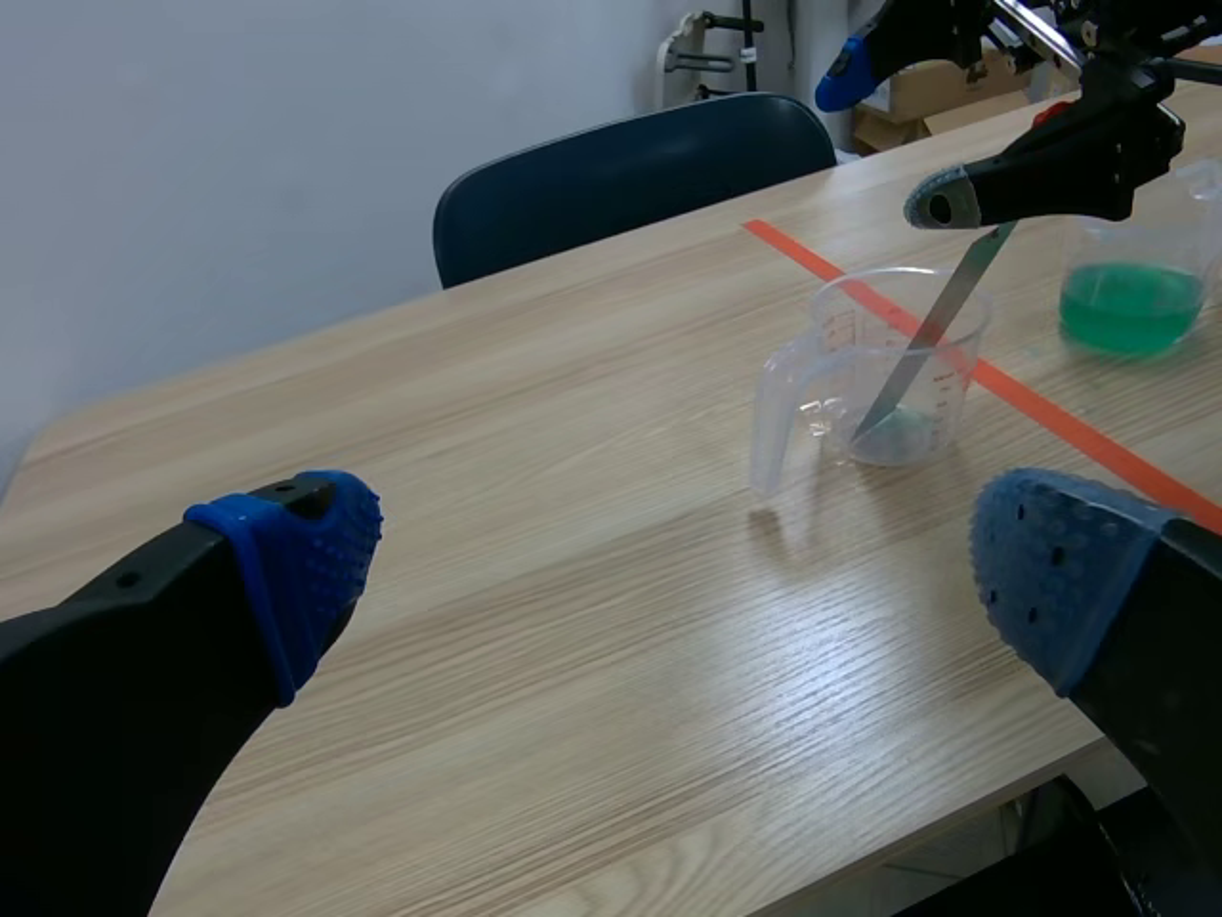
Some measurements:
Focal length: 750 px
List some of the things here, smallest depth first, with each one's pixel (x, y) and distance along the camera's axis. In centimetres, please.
red tape strip: [1144, 476]; 38.7 cm
clear plastic measuring cup: [829, 375]; 38.8 cm
clear plastic measuring cup: [1137, 287]; 43.5 cm
green liquid: [1116, 306]; 44.7 cm
dark blue chair: [547, 199]; 75.3 cm
cardboard box: [928, 88]; 220.0 cm

